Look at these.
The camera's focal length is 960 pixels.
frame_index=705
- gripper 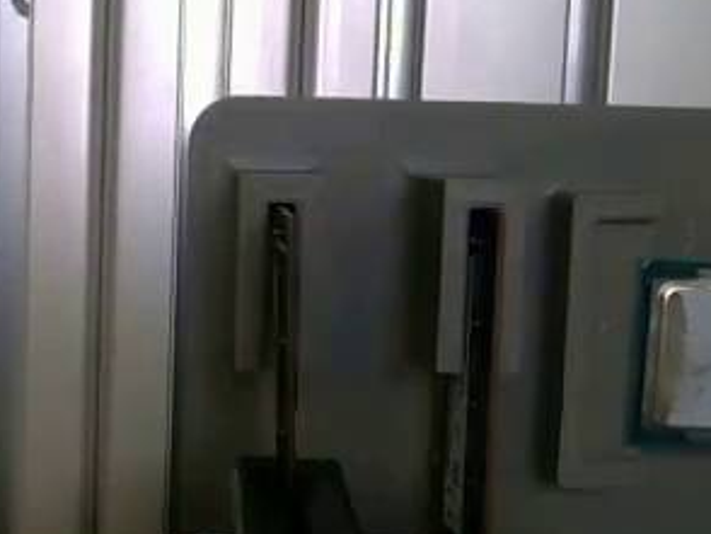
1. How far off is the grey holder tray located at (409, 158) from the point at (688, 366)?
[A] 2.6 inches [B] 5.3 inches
[A] 2.6 inches
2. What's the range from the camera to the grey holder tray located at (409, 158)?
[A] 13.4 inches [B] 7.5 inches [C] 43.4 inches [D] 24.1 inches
[B] 7.5 inches
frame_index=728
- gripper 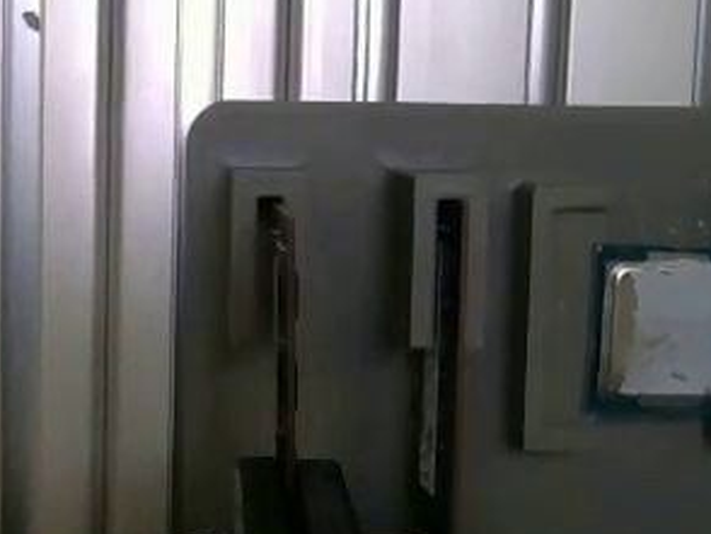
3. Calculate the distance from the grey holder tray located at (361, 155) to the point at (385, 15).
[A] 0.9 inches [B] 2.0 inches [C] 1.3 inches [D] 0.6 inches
[C] 1.3 inches
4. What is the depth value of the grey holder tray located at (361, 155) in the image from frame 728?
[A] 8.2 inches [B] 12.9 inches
[A] 8.2 inches
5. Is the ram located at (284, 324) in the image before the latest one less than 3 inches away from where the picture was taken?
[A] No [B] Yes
[A] No
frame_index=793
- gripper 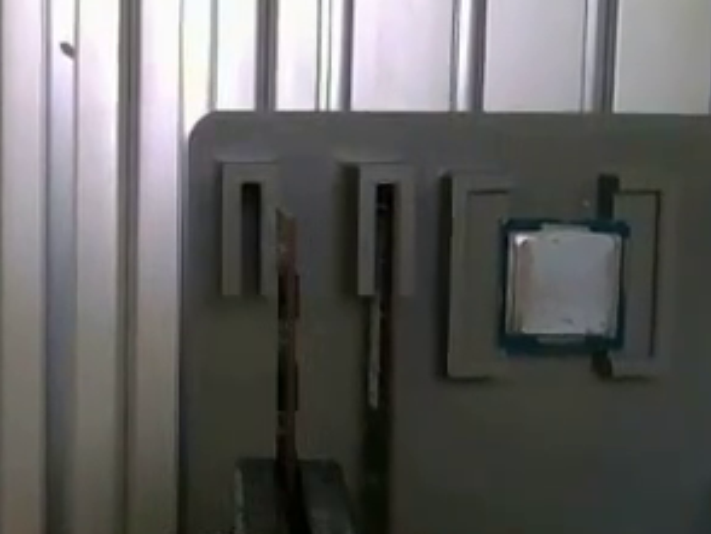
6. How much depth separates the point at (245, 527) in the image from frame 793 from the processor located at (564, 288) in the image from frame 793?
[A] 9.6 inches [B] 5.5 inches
[B] 5.5 inches
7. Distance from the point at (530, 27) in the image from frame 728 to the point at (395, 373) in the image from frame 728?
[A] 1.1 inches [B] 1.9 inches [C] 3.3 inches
[C] 3.3 inches
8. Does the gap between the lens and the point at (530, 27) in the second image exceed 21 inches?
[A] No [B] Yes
[A] No
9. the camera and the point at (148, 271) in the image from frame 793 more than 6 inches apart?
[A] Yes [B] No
[A] Yes
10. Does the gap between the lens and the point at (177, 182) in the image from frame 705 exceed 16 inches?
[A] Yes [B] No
[B] No
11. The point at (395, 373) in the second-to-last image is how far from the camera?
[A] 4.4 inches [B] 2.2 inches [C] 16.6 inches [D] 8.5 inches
[D] 8.5 inches
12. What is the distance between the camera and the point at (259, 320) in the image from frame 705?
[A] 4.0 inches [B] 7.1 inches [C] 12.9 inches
[B] 7.1 inches
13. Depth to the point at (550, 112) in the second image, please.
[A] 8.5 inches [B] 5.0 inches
[A] 8.5 inches
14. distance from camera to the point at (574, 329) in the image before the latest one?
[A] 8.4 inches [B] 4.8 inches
[A] 8.4 inches
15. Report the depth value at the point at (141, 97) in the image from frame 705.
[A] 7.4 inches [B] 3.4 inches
[A] 7.4 inches
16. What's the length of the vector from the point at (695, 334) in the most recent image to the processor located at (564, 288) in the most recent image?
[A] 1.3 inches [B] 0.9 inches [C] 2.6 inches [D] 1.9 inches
[D] 1.9 inches
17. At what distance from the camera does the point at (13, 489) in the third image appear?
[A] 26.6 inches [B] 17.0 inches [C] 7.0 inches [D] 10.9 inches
[D] 10.9 inches
